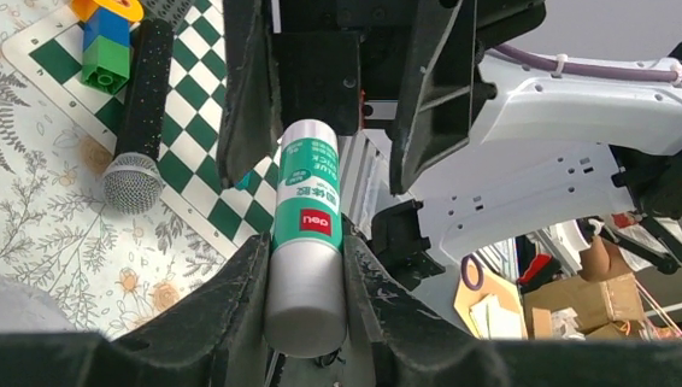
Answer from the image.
(1) What is the Euclidean distance between pixel (547, 303) and pixel (284, 288)?
A. 179.4 cm B. 1088.0 cm C. 596.6 cm D. 327.1 cm
Solution: D
(2) What is the Euclidean distance between pixel (142, 33) and pixel (74, 78)?
A. 19.4 cm B. 9.6 cm
Solution: B
(3) What is the Euclidean distance between pixel (209, 229) and pixel (377, 158)?
A. 107.3 cm B. 67.8 cm C. 42.9 cm D. 169.7 cm
Solution: C
(4) Which is the more faraway one, pixel (377, 158) or pixel (547, 303)?
A. pixel (377, 158) B. pixel (547, 303)
Solution: B
(5) how much further back is pixel (142, 33) compared to pixel (231, 156)
A. 33.9 cm B. 18.6 cm C. 61.8 cm D. 10.2 cm
Solution: A
(6) Which sits closer to the camera, pixel (209, 229) or pixel (284, 288), in this frame?
A. pixel (284, 288) B. pixel (209, 229)
Solution: A
